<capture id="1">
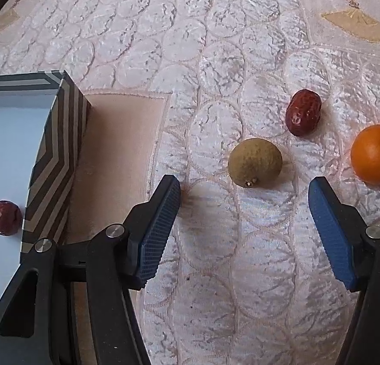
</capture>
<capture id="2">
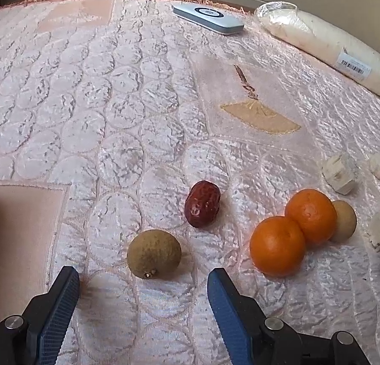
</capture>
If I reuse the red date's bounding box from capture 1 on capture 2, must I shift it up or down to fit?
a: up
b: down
b
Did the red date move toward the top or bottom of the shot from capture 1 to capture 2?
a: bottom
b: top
a
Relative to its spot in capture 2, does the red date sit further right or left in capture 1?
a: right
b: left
a
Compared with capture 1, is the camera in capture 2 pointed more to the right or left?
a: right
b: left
a
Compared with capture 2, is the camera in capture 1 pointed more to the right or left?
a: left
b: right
a
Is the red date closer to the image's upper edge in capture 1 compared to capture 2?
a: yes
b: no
a
